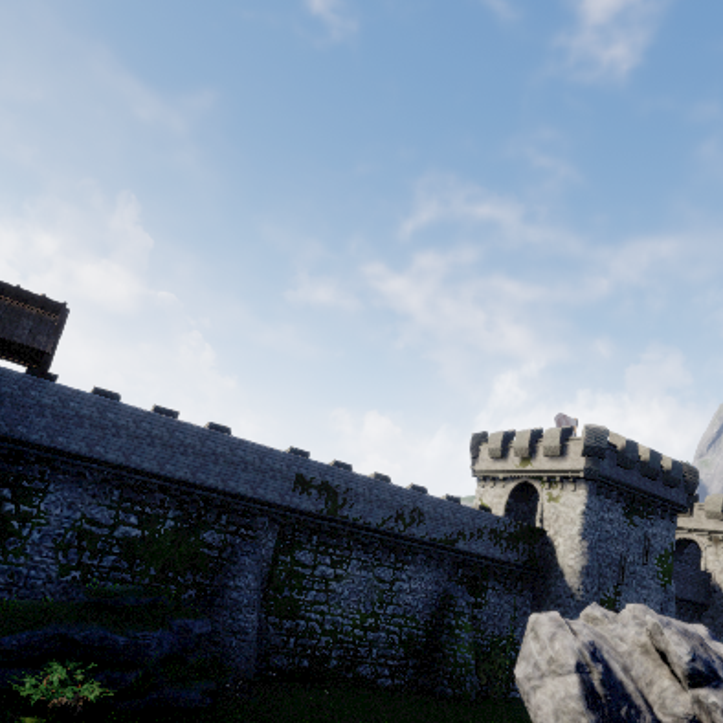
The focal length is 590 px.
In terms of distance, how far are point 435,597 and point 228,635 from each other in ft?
42.5

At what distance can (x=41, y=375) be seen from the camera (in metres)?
24.1

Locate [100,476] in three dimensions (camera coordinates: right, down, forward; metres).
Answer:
(-11.13, 5.00, 24.29)

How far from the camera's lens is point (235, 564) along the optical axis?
26.4 m

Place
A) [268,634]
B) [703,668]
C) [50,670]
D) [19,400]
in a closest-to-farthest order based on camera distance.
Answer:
[703,668] → [50,670] → [19,400] → [268,634]

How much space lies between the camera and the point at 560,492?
37.9 m

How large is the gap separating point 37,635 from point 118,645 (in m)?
2.45

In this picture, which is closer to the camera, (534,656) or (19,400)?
(534,656)

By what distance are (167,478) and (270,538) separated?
237 inches

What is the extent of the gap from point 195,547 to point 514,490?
2413 cm

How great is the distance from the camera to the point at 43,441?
22.9 metres

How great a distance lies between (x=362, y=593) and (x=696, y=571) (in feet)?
102

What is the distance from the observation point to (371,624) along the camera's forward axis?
30135 millimetres

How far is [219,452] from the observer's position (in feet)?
87.8

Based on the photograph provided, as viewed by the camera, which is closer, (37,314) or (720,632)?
(37,314)

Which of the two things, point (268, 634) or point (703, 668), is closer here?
point (703, 668)

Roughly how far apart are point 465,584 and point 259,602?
13379 mm

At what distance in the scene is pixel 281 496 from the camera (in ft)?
92.1

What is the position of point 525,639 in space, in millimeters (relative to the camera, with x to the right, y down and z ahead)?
(3475, 5960, 12144)

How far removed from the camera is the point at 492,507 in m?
42.2

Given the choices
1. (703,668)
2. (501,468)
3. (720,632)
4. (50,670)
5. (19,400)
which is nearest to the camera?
(703,668)

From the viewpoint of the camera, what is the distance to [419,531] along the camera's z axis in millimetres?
32124

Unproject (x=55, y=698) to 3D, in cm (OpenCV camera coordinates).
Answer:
(-820, 909, 1483)
